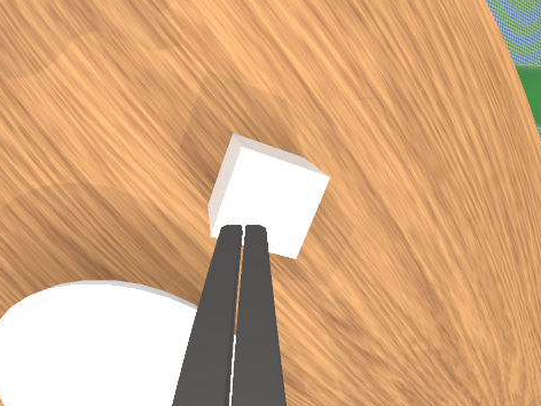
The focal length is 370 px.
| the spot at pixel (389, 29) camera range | 16 cm |
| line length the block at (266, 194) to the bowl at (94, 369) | 15 cm |
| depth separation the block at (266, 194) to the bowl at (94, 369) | 5 cm |
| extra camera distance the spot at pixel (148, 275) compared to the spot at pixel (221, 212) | 4 cm |
